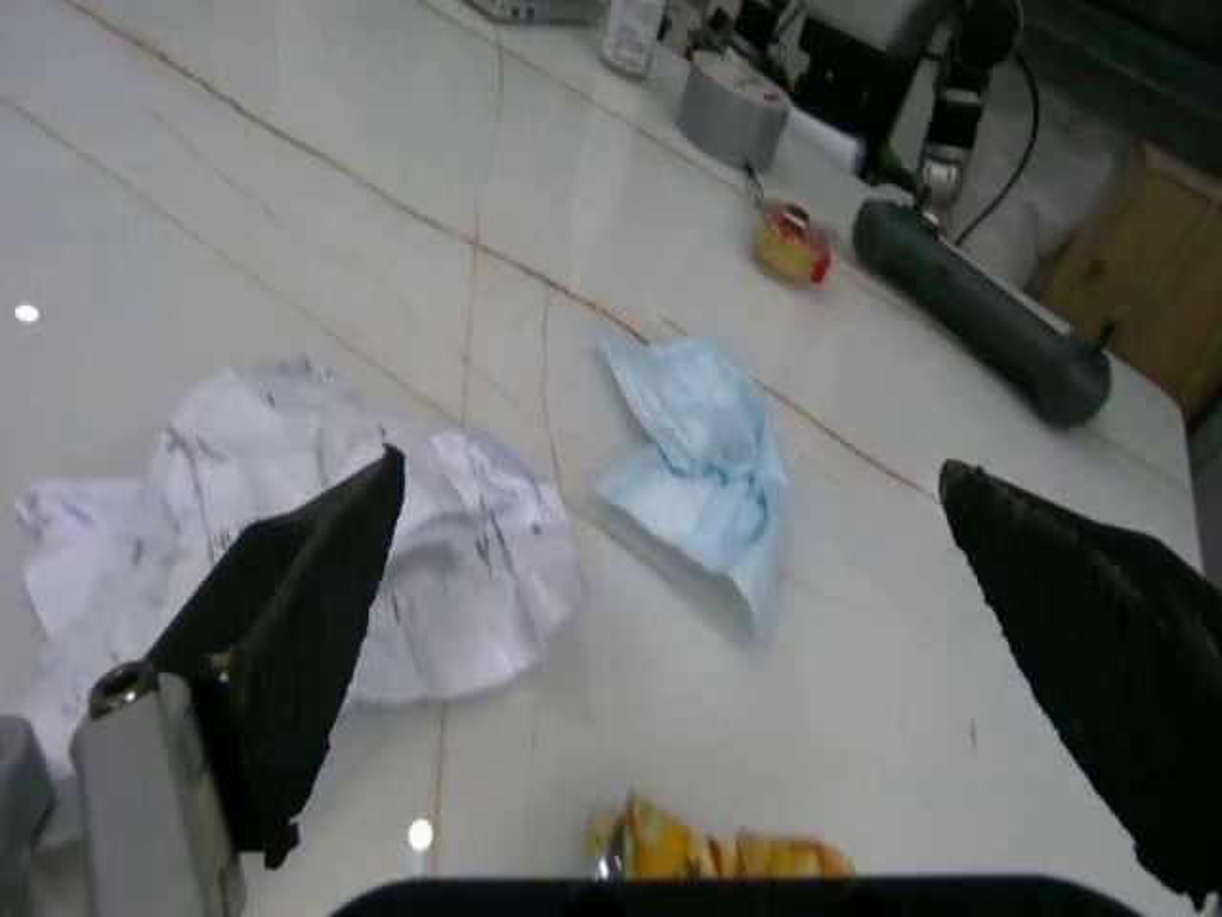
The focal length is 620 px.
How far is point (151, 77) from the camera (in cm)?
36.3
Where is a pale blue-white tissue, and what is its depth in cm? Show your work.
Location: (707, 486)
Opposite edges: (602, 480), (787, 487)
Apparent span = √((787 − 602)² + (487 − 480)²) = 185 px
Physical span ≈ 8.8 cm
Depth = focal length × physical span / apparent span = 620 × 8.8 / 185 = 29.5 cm
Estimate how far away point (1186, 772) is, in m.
0.072
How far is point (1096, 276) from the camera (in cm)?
163.3
